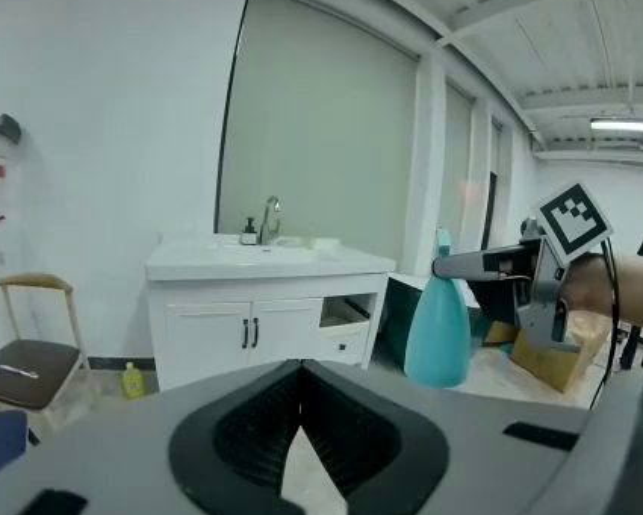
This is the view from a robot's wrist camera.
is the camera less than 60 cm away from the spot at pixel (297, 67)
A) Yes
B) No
B

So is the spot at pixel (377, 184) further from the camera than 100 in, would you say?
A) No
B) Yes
A

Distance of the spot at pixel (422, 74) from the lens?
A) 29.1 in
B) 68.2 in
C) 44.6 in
B

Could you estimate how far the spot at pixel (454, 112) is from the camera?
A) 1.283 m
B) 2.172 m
B

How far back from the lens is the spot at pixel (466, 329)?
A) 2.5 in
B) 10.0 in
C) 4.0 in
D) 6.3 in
B

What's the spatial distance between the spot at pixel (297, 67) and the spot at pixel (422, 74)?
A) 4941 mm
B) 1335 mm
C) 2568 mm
B

